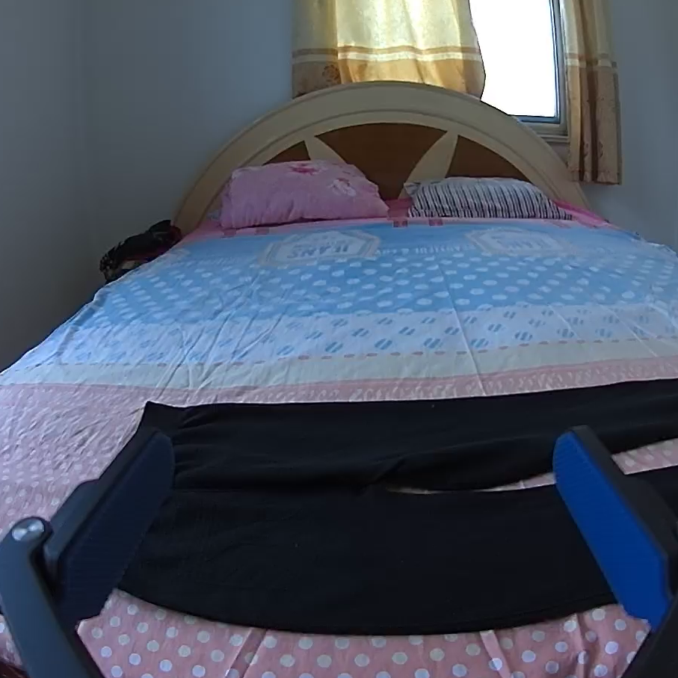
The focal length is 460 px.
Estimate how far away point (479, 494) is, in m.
0.376
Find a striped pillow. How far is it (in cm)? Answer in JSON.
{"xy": [483, 197], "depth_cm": 170.2}
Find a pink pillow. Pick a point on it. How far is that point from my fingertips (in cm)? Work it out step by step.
Where the fingertips would meet: pixel (359, 421), depth ~ 13.1 cm
Pink pillow: pixel (302, 194), depth ~ 158.5 cm
Ahead = object depth - fingertip depth = 158.5 - 13.1 = 145.4 cm
Right of the fingertips ~ -20.3 cm
Down from the fingertips ~ -41.5 cm
Straight-line distance = sqrt(ahead**2 + right**2 + down**2) = sqrt(145.4**2 + (-20.3)**2 + (-41.5)**2) = 152.6 cm
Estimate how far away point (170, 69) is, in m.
1.853
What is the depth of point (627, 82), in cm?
180.5
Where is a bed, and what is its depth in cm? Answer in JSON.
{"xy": [449, 306], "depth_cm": 83.6}
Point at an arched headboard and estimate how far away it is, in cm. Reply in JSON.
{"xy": [374, 118], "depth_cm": 189.5}
